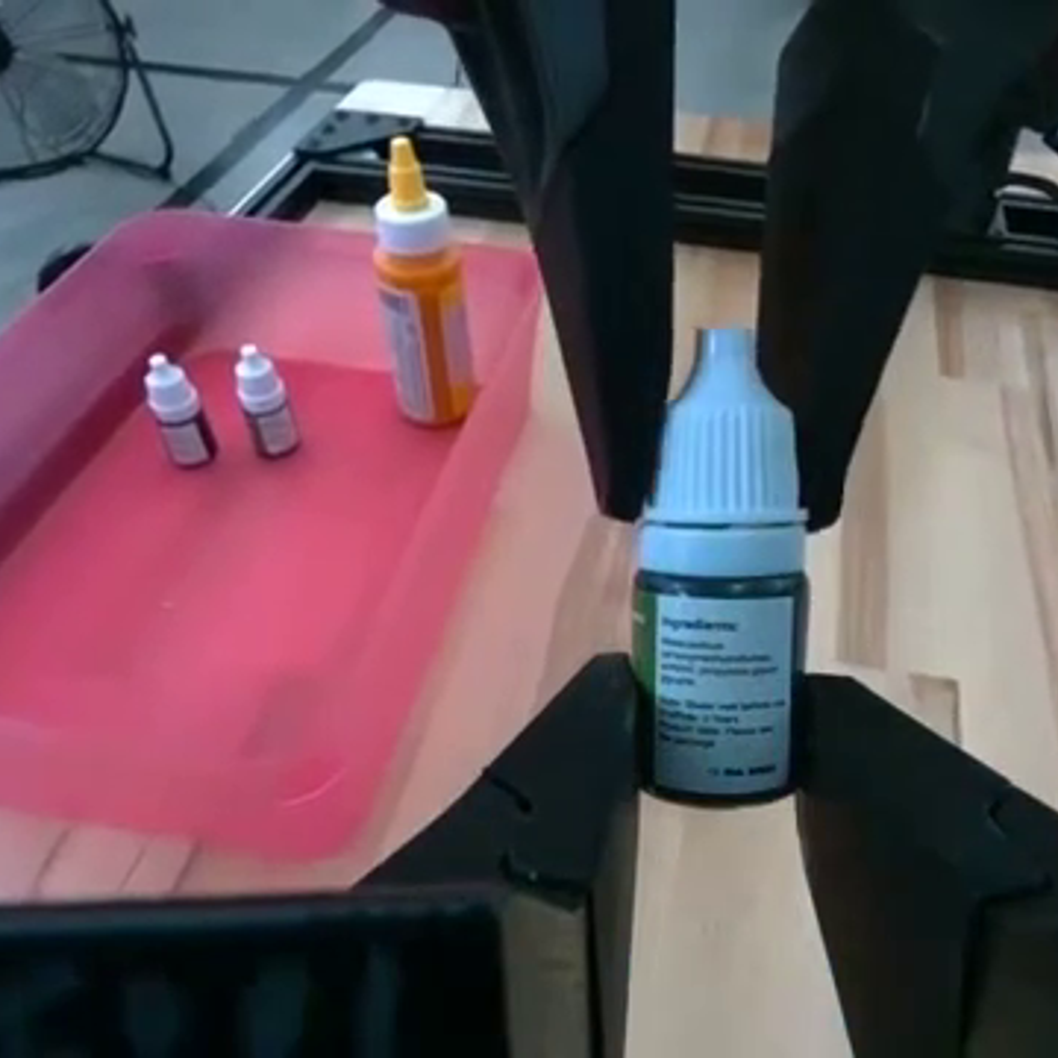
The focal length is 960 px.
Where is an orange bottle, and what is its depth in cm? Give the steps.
Location: (415, 295)
Edges: (396, 136), (444, 423)
Apparent span = sqrt((444 - 396)^2 + (423 - 136)^2) = 291 px
True span ≈ 11.9 cm
Distance = focal length * true span / apparent span = 960 * 11.9 / 291 = 39.3 cm
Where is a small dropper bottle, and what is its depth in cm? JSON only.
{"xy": [718, 589], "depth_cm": 9.4}
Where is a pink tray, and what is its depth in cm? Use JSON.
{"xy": [77, 559], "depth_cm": 36.0}
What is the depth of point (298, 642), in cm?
33.8
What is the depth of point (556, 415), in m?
0.432
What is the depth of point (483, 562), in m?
0.367
